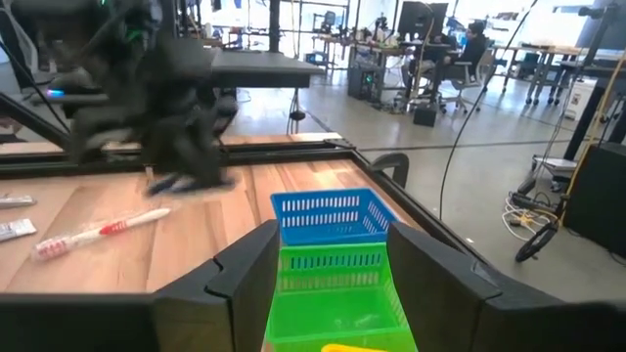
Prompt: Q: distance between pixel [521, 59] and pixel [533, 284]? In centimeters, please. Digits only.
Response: 483.7

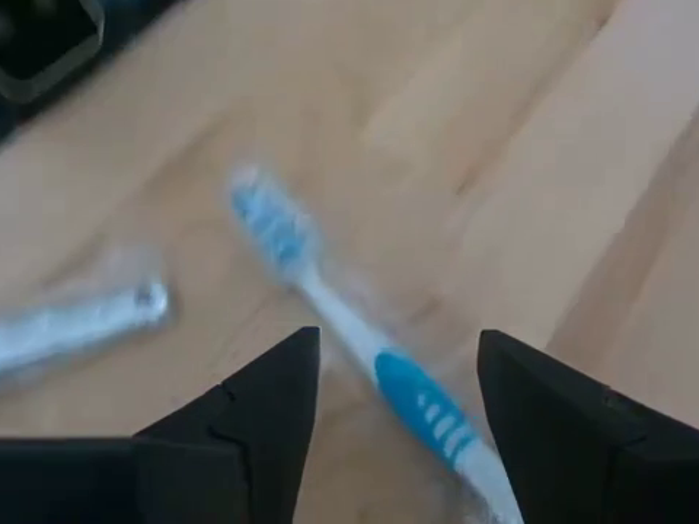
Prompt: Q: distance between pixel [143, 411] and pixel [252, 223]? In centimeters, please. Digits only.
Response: 6.5

